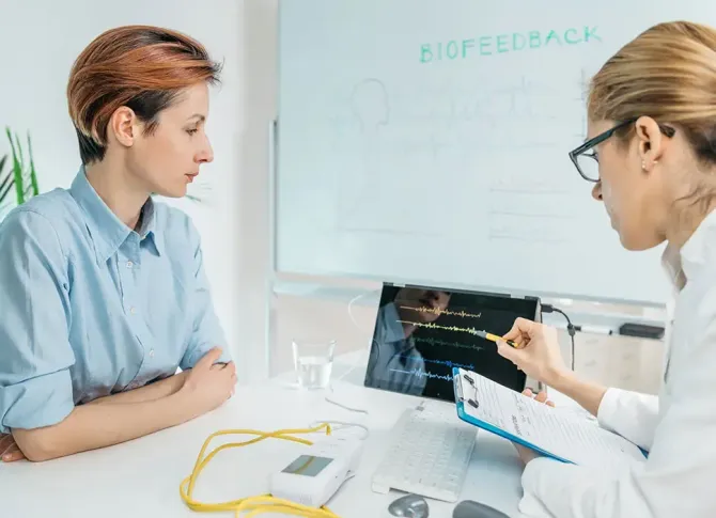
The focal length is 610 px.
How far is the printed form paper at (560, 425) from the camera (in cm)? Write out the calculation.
Opposite edges: (453, 385), (644, 460)
True size ≈ 31.9 cm
Size in the image = √((644 - 453)² + (460 - 385)²) = 205 px
Depth = focal length × true size / size in the image = 610 × 31.9 / 205 = 94.9 cm
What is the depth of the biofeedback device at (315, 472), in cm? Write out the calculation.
Opposite edges: (280, 498), (359, 440)
True size ≈ 13.0 cm
Size in the image = √((359 - 280)² + (498 - 440)²) = 98 px
Depth = focal length × true size / size in the image = 610 × 13.0 / 98 = 80.9 cm
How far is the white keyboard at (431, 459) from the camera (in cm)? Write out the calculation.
Opposite edges: (443, 404), (417, 494)
True size ≈ 13.8 cm
Size in the image = √((443 - 417)² + (494 - 404)²) = 94 px
Depth = focal length × true size / size in the image = 610 × 13.8 / 94 = 89.6 cm
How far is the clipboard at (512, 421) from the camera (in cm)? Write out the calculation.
Opposite edges: (453, 387), (588, 444)
True size ≈ 21.1 cm
Size in the image = √((588 - 453)² + (444 - 387)²) = 147 px
Depth = focal length × true size / size in the image = 610 × 21.1 / 147 = 87.6 cm
